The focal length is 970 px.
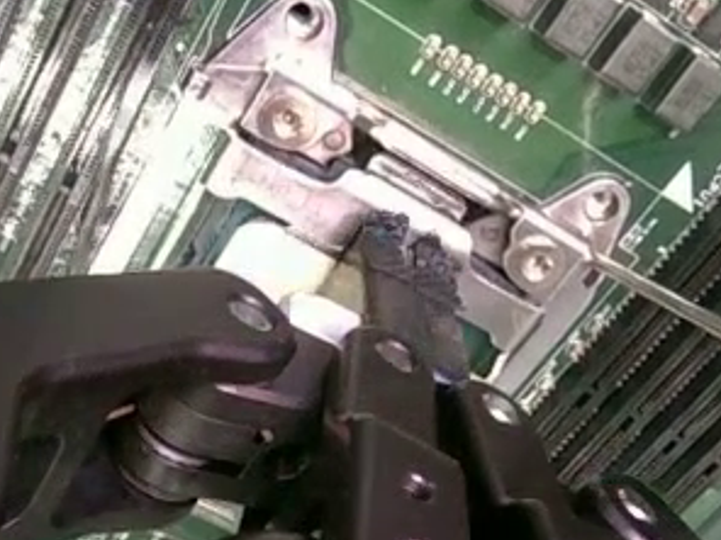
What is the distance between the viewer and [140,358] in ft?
0.310

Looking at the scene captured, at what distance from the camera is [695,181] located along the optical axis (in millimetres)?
159

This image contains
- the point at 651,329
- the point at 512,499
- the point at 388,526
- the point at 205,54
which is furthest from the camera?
the point at 651,329

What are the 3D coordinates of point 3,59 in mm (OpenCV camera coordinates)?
(-53, -31, 143)

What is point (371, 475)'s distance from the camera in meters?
0.089

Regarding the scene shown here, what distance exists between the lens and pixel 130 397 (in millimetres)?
106

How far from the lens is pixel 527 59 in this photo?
0.149 metres

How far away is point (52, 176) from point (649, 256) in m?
0.098

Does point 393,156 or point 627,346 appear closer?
point 393,156

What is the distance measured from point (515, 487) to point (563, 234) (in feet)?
0.201

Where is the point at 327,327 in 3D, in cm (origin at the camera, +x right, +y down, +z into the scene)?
(-0.5, 0.8, 13.1)

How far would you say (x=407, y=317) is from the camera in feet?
0.452

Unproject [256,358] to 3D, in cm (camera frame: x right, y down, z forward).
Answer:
(-1.2, 1.0, 10.7)

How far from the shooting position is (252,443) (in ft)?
0.362

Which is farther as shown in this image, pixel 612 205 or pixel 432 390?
pixel 612 205

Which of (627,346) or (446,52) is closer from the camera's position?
(446,52)

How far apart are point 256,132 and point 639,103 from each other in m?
0.058

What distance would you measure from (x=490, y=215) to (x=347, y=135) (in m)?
0.027

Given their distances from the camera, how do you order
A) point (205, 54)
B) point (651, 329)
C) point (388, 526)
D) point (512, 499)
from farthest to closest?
point (651, 329)
point (205, 54)
point (512, 499)
point (388, 526)

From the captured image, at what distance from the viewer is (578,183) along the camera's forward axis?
0.519ft

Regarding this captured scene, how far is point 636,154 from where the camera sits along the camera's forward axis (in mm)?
157

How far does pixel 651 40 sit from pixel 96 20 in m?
0.079

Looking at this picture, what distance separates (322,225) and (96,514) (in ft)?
0.216
